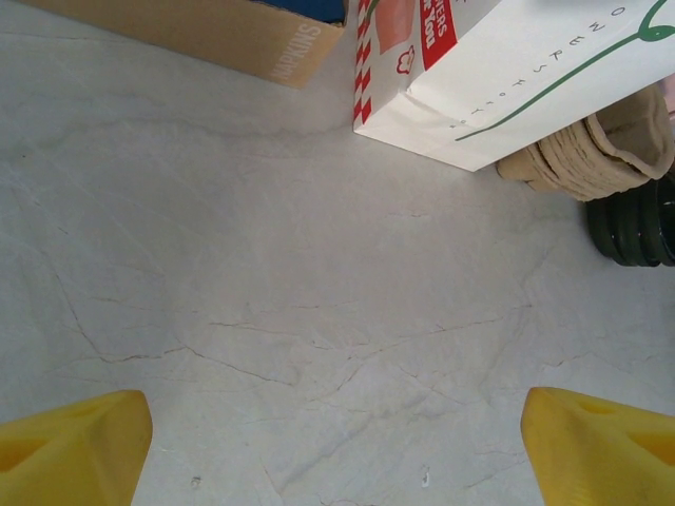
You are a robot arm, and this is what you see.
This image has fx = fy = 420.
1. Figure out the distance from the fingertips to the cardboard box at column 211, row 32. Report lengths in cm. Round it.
~20 centimeters
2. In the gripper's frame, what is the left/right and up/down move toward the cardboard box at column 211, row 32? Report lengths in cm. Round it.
left: 6 centimeters; up: 8 centimeters
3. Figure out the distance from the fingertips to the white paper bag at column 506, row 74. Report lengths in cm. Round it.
~20 centimeters
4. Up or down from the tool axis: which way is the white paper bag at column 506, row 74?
up
